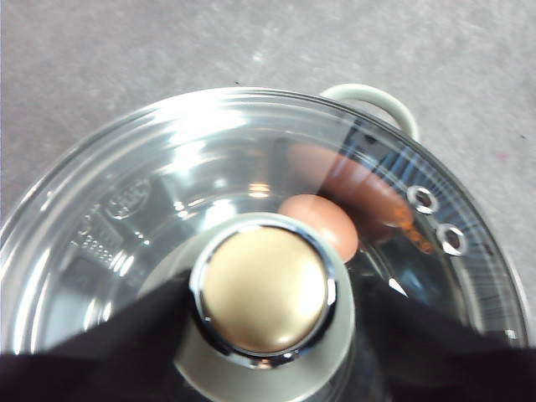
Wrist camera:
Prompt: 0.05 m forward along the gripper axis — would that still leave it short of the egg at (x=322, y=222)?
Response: yes

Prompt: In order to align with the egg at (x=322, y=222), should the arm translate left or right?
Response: right

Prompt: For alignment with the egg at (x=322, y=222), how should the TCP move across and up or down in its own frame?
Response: 0.032 m to the right and 0.028 m down

